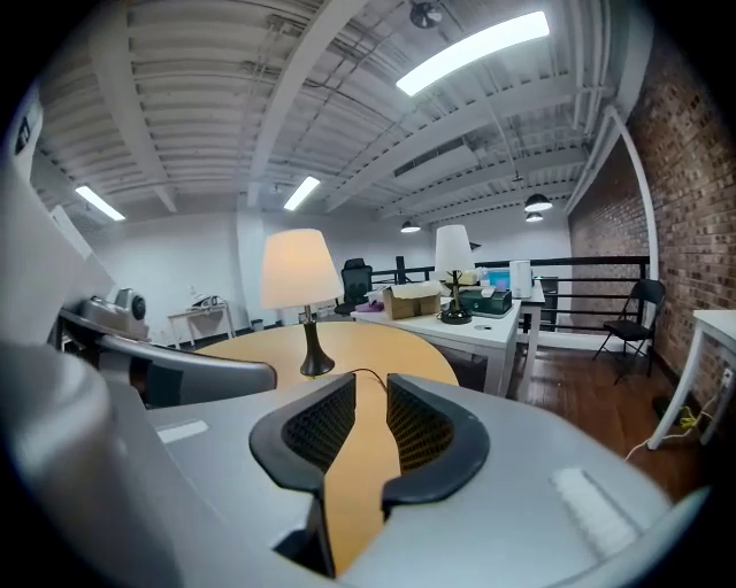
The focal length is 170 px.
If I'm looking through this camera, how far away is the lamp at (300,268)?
1.1 feet
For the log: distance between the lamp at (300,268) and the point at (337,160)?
10.1 feet
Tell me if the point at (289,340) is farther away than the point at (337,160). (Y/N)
N
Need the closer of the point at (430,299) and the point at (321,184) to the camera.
the point at (430,299)
